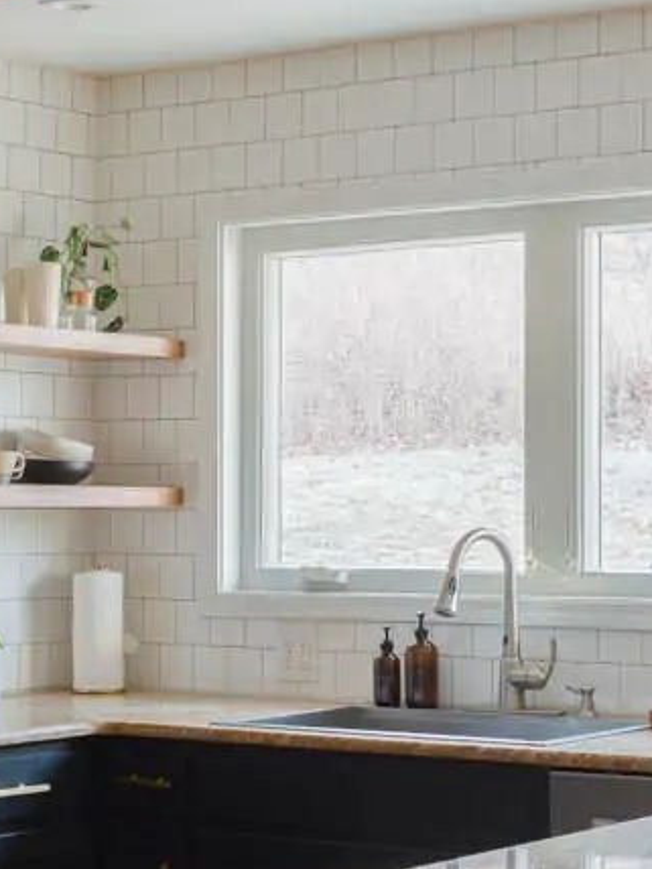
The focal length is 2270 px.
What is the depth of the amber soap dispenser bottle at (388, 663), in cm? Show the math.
Opposite edges: (387, 628), (386, 708)
Real size ~ 19.3 cm
Size in pixels = sqrt((387 - 386)**2 + (708 - 628)**2) = 80 px
Depth = focal length * real size / size in pixels = 2270 * 19.3 / 80 = 547.6 cm
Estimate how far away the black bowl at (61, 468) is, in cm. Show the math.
Opposite edges: (23, 468), (91, 472)
Real size ~ 17.2 cm
Size in pixels = sqrt((91 - 23)**2 + (472 - 468)**2) = 68 px
Depth = focal length * real size / size in pixels = 2270 * 17.2 / 68 = 574.2 cm
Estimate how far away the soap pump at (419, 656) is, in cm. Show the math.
Opposite edges: (421, 613), (421, 710)
Real size ~ 23.3 cm
Size in pixels = 710 - 613 = 97 px
Depth = focal length * real size / size in pixels = 2270 * 23.3 / 97 = 545.3 cm
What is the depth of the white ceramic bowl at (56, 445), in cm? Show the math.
Opposite edges: (19, 440), (94, 455)
Real size ~ 19.3 cm
Size in pixels = sqrt((94 - 19)**2 + (455 - 440)**2) = 76 px
Depth = focal length * real size / size in pixels = 2270 * 19.3 / 76 = 576.5 cm
